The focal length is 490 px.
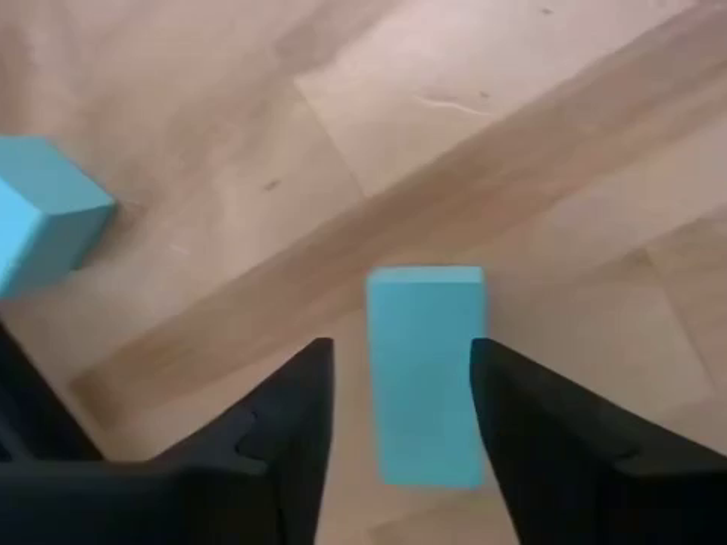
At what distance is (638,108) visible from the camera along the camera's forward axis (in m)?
0.118

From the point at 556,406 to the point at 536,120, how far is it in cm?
7.8

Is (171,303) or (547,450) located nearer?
(547,450)

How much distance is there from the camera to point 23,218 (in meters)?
0.115

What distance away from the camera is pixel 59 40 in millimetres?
133

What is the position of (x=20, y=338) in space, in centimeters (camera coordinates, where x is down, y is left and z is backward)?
(2.2, 11.5, -16.0)

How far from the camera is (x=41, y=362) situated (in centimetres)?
16.2

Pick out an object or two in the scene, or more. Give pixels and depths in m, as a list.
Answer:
- light blue cube (8, 212): 0.115 m
- light blue bar (424, 371): 0.127 m

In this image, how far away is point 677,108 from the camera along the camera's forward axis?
0.385 feet

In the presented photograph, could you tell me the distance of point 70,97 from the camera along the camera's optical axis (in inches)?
5.38

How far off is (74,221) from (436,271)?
0.097 meters

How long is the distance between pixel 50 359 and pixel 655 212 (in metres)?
0.187

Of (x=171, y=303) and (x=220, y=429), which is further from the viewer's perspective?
(x=171, y=303)

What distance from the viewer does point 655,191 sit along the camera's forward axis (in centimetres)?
12.3

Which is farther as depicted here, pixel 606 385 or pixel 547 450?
pixel 606 385

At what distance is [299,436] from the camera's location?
7.4 cm

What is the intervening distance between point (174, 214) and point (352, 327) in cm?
6.1

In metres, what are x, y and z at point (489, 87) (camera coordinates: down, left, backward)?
(-0.046, -0.031, -0.122)
